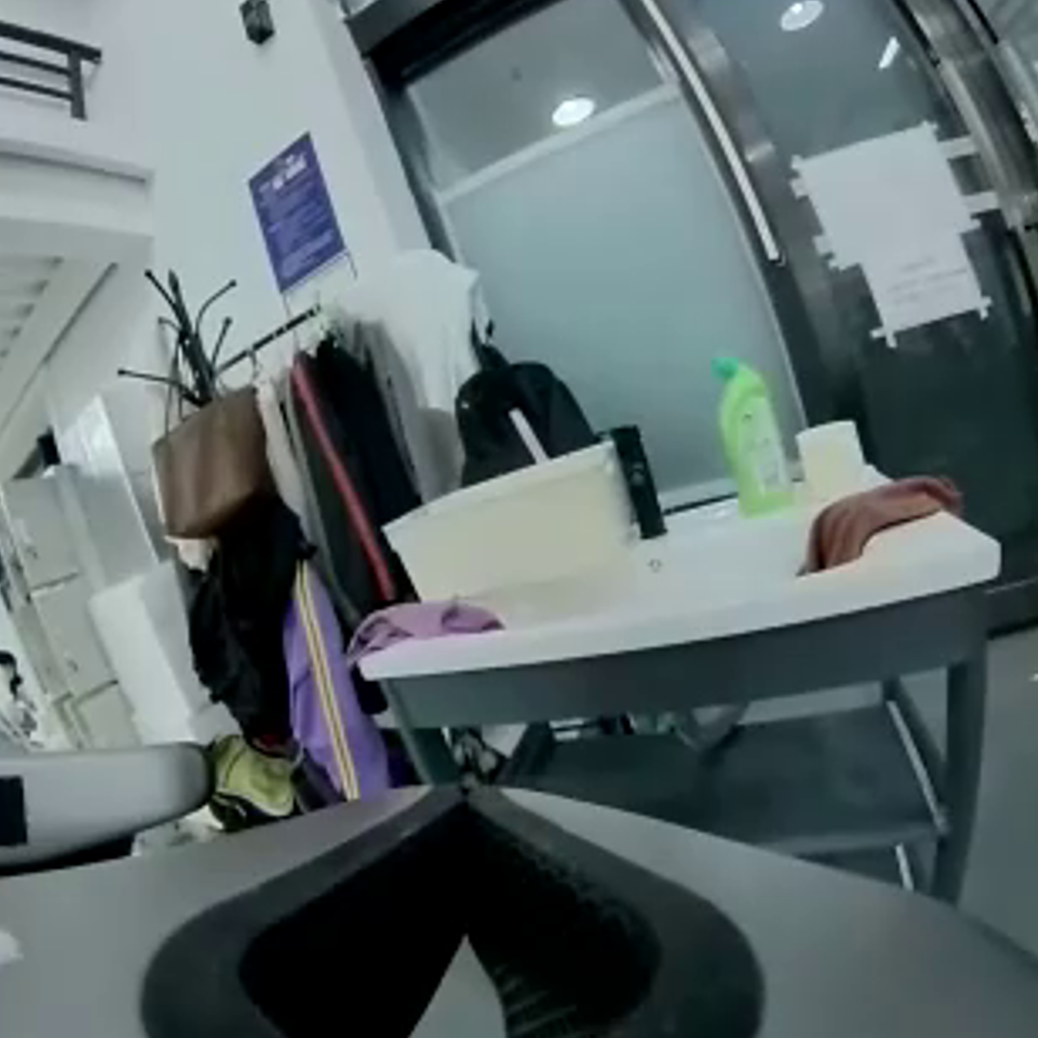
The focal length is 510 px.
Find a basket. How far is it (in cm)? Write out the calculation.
Location: (513, 534)
Edges: (497, 479), (528, 589)
Size in the image = sqrt((528 - 497)^2 + (589 - 479)^2) = 114 px
True size ≈ 16.7 cm
Depth = focal length * true size / size in the image = 510 * 16.7 / 114 = 74.7 cm
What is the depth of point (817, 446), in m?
0.623
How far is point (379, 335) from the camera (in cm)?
117.2
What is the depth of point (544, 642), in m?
0.536
